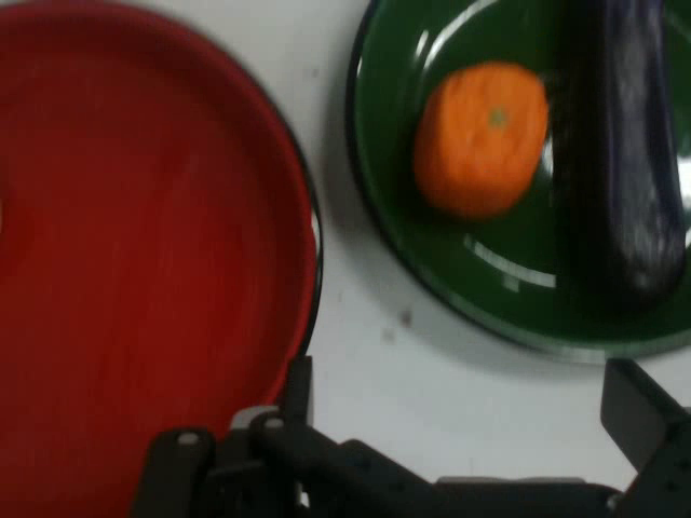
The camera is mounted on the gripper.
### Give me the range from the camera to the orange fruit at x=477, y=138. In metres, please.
0.276 metres

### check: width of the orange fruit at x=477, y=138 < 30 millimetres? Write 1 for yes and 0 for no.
0

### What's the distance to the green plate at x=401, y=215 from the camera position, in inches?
12.1 inches

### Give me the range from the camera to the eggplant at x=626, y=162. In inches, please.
11.3 inches

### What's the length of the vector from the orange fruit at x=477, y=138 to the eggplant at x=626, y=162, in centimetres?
6.8 centimetres

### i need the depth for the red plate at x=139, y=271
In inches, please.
12.4 inches

